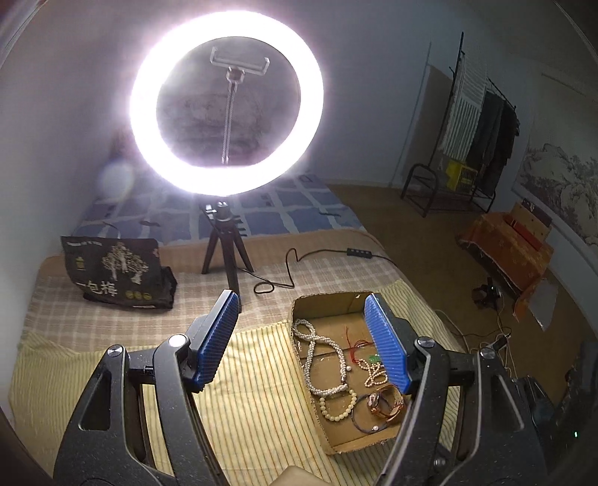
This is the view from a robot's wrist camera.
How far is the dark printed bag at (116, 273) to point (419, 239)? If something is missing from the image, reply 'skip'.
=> 1.63 metres
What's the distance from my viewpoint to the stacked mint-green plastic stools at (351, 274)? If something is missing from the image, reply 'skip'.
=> skip
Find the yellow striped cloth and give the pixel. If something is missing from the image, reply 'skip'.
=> (247, 396)
